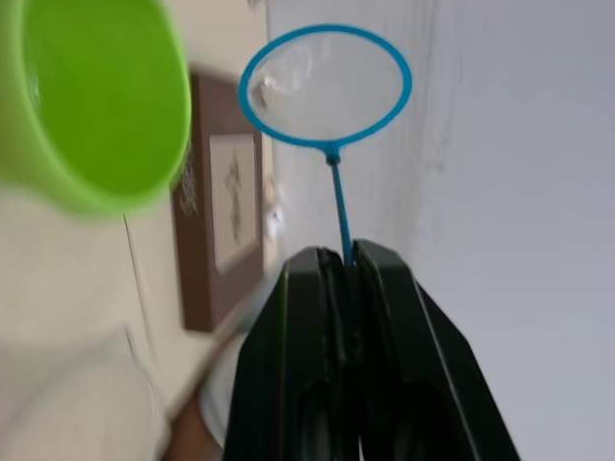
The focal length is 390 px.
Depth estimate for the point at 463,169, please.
621 millimeters
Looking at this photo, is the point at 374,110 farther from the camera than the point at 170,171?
Nope
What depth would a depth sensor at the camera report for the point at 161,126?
212 millimeters
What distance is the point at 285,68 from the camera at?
176 millimeters
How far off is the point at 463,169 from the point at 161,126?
528 millimeters
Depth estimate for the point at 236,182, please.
444 millimeters
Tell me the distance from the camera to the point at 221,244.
417 millimeters
